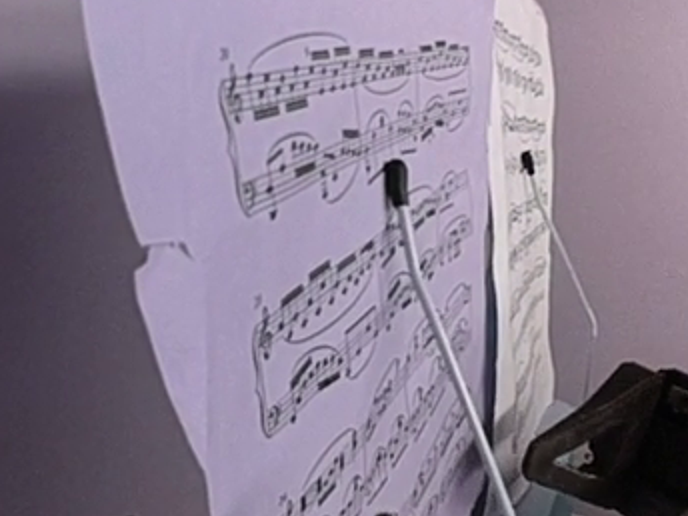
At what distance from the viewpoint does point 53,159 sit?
1.889ft

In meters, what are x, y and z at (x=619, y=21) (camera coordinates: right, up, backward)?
(0.373, 0.304, -0.822)

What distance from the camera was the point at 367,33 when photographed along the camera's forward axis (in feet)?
0.543

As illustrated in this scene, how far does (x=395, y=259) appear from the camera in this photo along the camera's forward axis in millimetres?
188

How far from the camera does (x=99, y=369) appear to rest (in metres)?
0.654

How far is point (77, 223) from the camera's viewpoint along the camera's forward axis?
1.996 feet

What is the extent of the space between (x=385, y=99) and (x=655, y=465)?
0.216 m

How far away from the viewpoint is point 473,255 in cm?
25.9

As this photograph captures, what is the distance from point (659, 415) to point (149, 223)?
0.874ft

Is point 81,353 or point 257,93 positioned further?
point 81,353

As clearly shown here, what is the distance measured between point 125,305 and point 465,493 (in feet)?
1.580

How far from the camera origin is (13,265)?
1.827 feet

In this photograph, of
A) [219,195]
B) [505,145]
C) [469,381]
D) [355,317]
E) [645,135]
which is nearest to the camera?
[219,195]

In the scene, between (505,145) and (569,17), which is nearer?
(505,145)

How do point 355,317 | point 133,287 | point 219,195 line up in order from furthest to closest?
point 133,287, point 355,317, point 219,195

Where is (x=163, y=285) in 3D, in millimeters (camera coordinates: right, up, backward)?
(-27, -4, -99)

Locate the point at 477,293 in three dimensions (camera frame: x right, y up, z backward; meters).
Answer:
(0.053, -0.014, -0.268)

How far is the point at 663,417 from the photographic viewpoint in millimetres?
284

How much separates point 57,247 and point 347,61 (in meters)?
0.514

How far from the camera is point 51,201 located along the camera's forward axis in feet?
1.909

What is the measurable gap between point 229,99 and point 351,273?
6.1 cm

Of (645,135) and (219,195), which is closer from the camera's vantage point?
(219,195)
